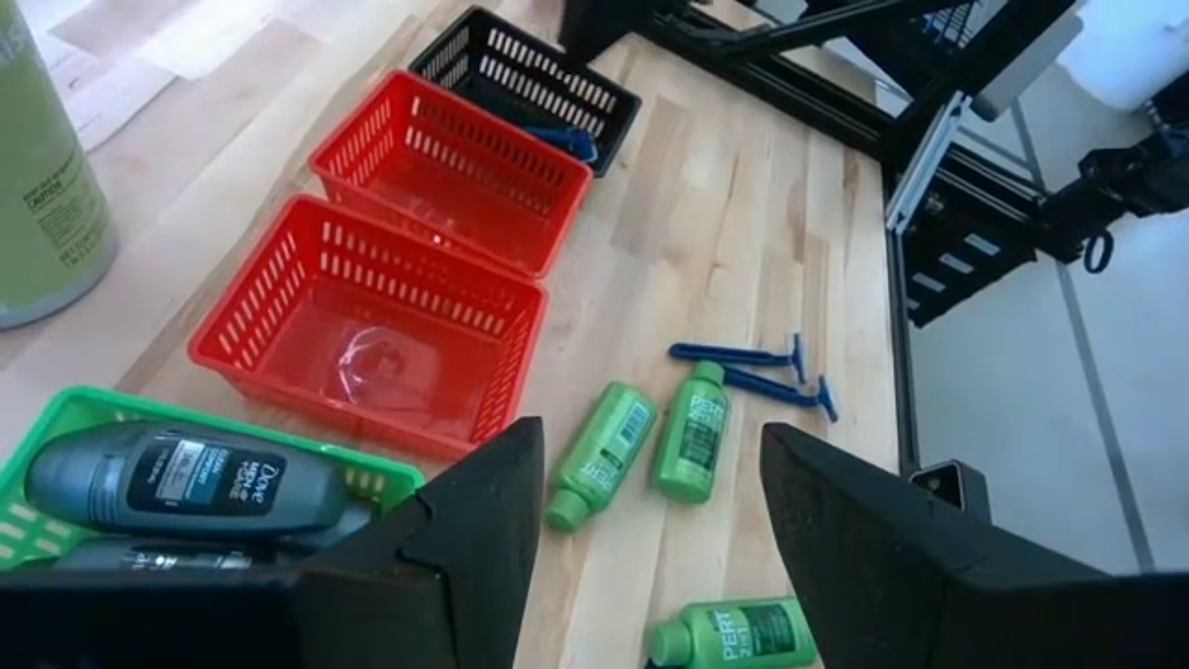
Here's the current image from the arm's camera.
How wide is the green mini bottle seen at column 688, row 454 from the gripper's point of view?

38 millimetres

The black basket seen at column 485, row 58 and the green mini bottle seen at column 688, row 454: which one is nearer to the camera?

the green mini bottle

